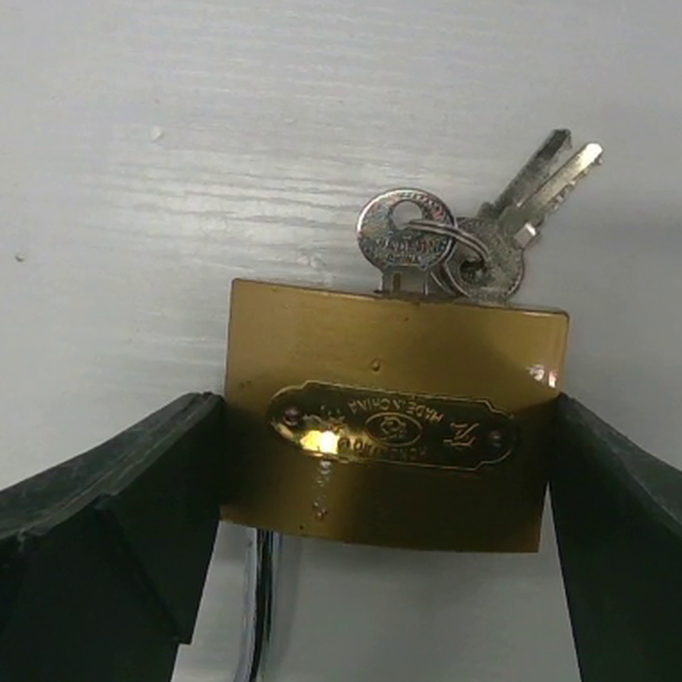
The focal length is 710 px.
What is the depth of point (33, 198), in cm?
15.6
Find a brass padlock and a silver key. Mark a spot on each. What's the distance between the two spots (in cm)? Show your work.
Brass padlock: at (390, 411), depth ≈ 13.7 cm
Silver key: at (402, 250), depth ≈ 15.2 cm
Offset across the image ≈ 3.3 cm
Depth offset = 15.2 − 13.7 = 1.5 cm
Straight-line distance = √(offset across the image² + depth offset²) = √(3.3² + 1.5²) = 3.6 cm
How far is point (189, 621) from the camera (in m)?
0.126
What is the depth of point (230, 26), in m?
0.152
